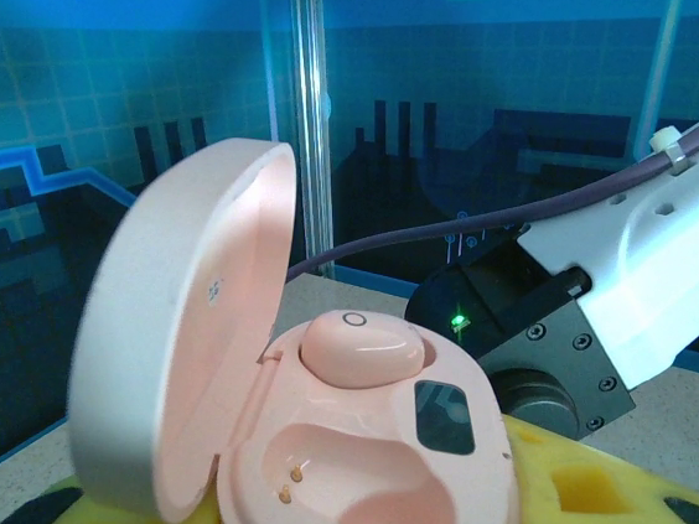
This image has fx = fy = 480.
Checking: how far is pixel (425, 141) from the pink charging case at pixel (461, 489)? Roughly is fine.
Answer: 29 in
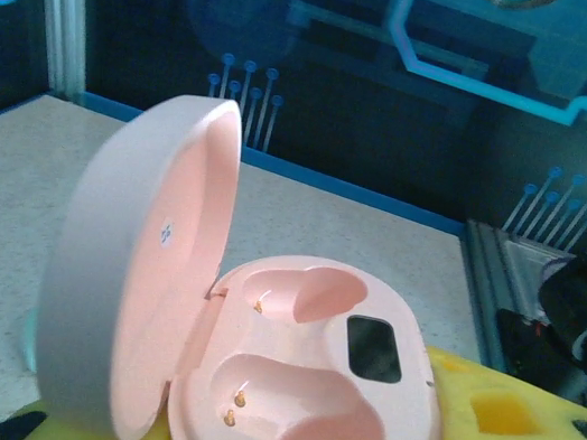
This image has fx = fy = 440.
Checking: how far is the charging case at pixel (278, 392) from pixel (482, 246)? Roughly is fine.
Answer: 26 in
